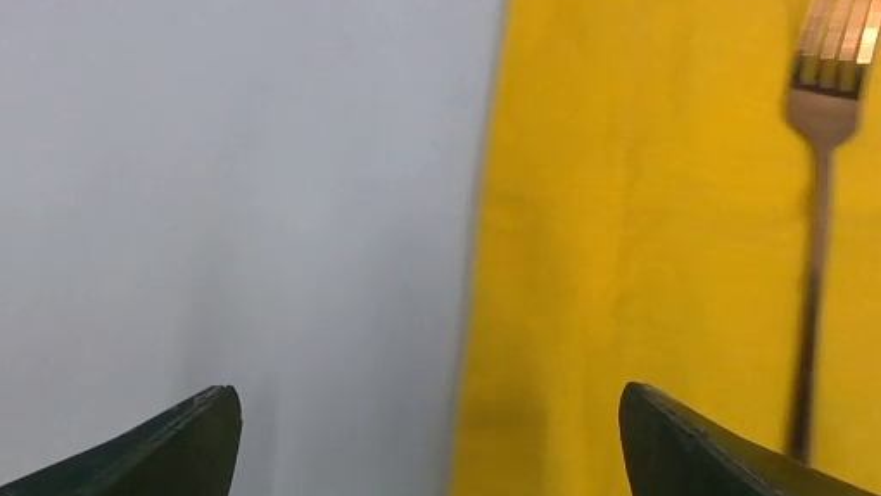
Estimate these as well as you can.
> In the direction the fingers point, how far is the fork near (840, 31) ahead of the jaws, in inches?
5.3
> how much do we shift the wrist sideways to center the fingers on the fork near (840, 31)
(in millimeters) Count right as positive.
137
